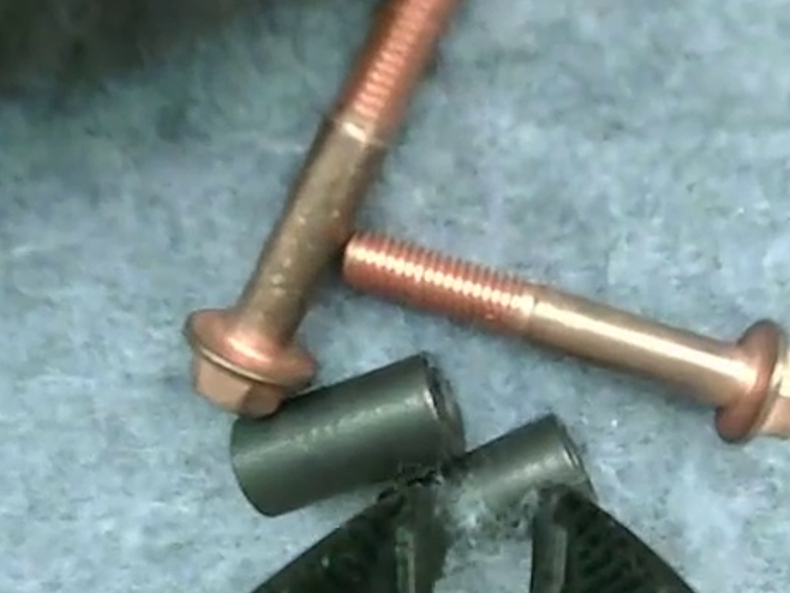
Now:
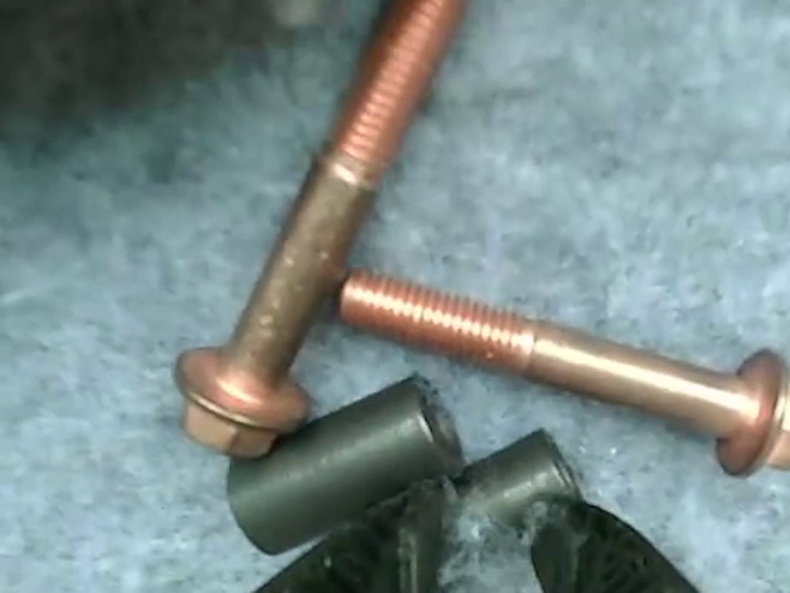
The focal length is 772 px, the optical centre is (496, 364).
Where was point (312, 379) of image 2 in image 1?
[315, 341]
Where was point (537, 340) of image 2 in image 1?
[537, 303]
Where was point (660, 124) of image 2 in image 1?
[662, 88]
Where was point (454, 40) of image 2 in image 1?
[460, 0]
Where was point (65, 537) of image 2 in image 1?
[68, 497]
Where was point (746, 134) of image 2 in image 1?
[747, 100]
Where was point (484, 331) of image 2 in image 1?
[484, 294]
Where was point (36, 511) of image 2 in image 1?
[40, 471]
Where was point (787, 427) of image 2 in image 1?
[784, 393]
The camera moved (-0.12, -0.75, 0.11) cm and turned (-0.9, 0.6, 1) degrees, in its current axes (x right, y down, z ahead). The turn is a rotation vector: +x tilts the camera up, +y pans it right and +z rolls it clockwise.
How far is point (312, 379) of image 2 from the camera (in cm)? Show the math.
In image 1: (315, 341)
Lens distortion: small
Without the rotation = (315, 341) rotated by (0.9, -0.6, -1) degrees = (306, 332)
Disparity in y = 332 - 379 = -47 px
Pixels from centre = 332 - 364 = -32 px
Depth = (focal length × move down - pixels from centre × move ahead) / disparity = (772 × (-0.75) - (-32) × 0.11) / (-47) = (-579 - (-3.52)) / (-47) = -575.48 / (-47) = 12.2 cm
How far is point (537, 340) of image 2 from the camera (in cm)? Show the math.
In image 1: (537, 303)
Lens distortion: small
Without the rotation = (537, 303) rotated by (0.9, -0.6, -1) degrees = (528, 290)
Disparity in y = 290 - 340 = -50 px
Pixels from centre = 290 - 364 = -74 px
Depth = (focal length × move down - pixels from centre × move ahead) / disparity = (772 × (-0.75) - (-74) × 0.11) / (-50) = (-579 - (-8.14)) / (-50) = -570.86 / (-50) = 11.4 cm
